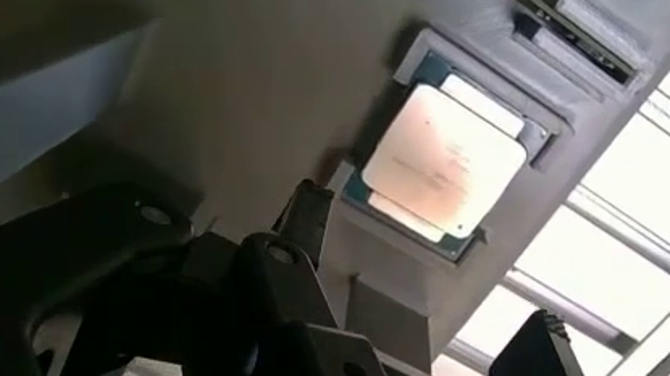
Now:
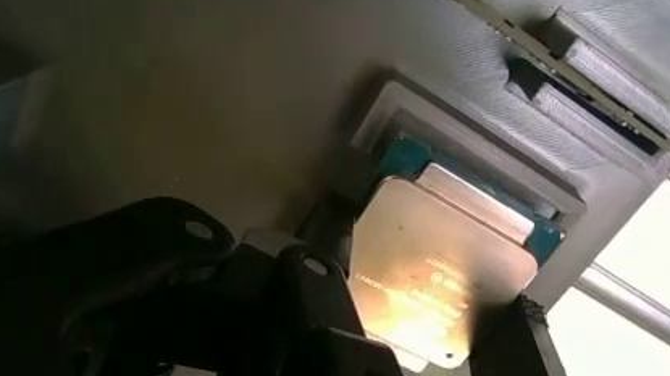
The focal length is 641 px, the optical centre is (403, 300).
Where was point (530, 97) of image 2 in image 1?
[530, 40]
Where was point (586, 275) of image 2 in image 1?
[576, 197]
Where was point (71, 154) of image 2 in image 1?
[170, 89]
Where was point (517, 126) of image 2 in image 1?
[521, 68]
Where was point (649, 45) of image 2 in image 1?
[622, 3]
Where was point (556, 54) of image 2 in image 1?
[549, 3]
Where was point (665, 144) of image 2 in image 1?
[633, 73]
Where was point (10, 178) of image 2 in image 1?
[120, 109]
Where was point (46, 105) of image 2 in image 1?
[153, 50]
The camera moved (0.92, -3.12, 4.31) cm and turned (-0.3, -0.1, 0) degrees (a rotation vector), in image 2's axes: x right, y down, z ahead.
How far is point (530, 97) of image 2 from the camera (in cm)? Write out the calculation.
Same point in image 1: (530, 40)
Lens distortion: small
Without the rotation = (530, 40) rotated by (0.3, 0.1, 0) degrees = (531, 36)
Disparity in y = 36 - 97 = -61 px
Pixels from centre = 36 - 300 = -264 px
Depth = (focal length * move down - pixels from centre * move ahead) / disparity = (641 * (-3.12) - (-264) * 4.31) / (-61) = (-1999.92 - (-1137.84)) / (-61) = -862.08 / (-61) = 14.1 cm
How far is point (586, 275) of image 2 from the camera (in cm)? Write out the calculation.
Same point in image 1: (576, 197)
Lens distortion: small
Without the rotation = (576, 197) rotated by (0.3, 0.1, 0) degrees = (577, 194)
Disparity in y = 194 - 275 = -81 px
Pixels from centre = 194 - 300 = -106 px
Depth = (focal length * move down - pixels from centre * move ahead) / disparity = (641 * (-3.12) - (-106) * 4.31) / (-81) = (-1999.92 - (-456.86)) / (-81) = -1543.06 / (-81) = 19.1 cm
